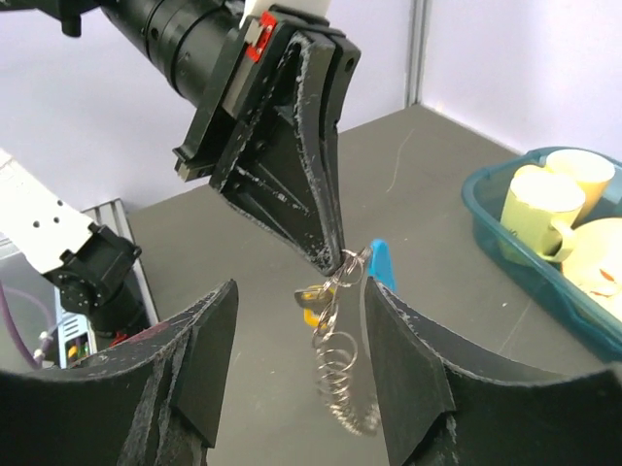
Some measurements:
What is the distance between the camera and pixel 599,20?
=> Approximately 56.3 cm.
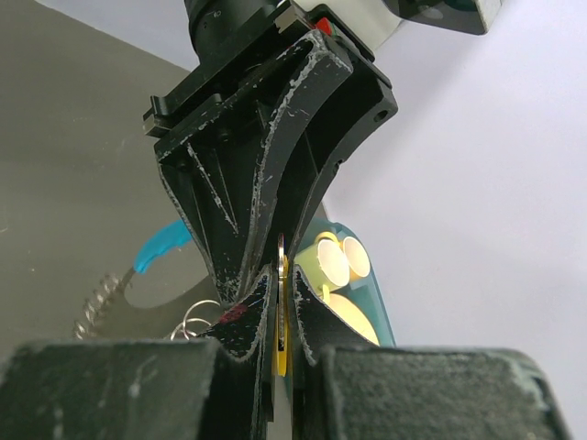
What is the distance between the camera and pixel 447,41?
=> Approximately 75.1 cm.
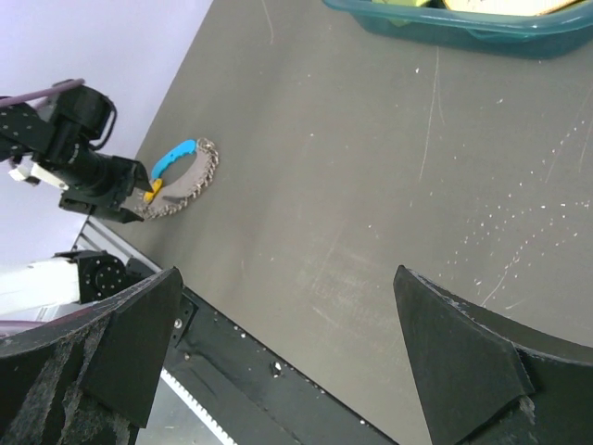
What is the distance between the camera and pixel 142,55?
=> Approximately 73.4 cm.
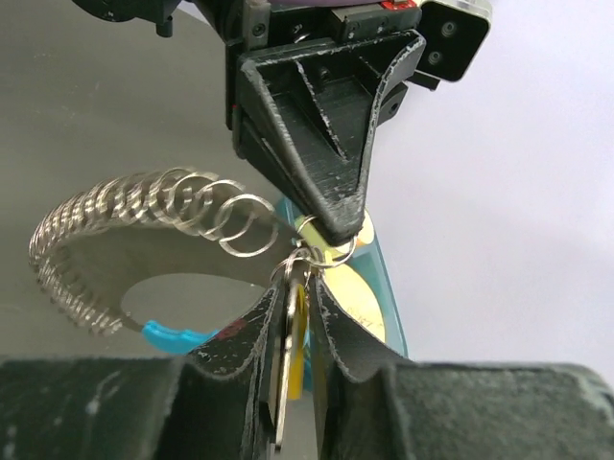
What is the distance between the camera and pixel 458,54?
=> Approximately 22.2 cm.
